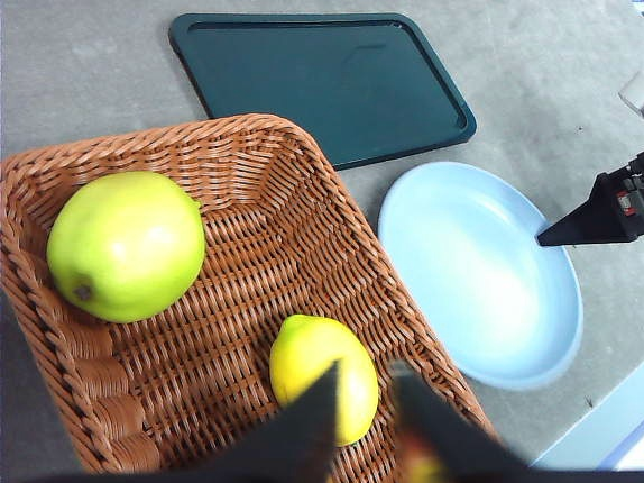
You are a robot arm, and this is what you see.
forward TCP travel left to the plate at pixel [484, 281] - 307 mm.
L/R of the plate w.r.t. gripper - Right.
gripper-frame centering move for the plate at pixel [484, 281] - Right 100 mm, then down 93 mm.
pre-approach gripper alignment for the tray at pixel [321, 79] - Left 43 mm, then up 71 mm.
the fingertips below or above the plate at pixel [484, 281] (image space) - Below.
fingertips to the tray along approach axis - 391 mm.
